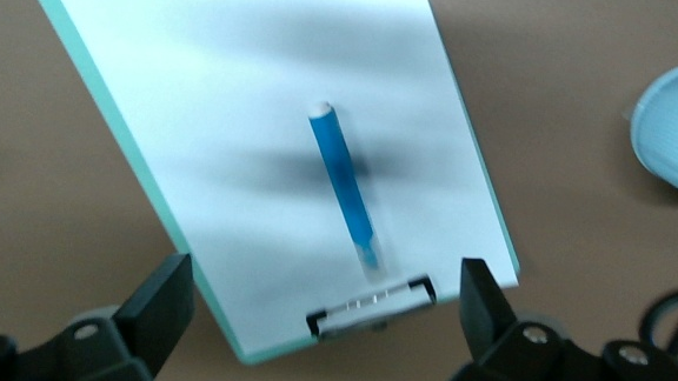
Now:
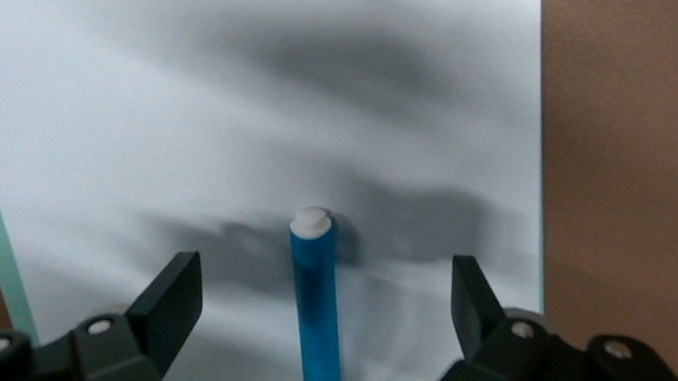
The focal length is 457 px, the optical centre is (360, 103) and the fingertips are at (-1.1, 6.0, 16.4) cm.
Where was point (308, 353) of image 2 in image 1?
[346, 203]
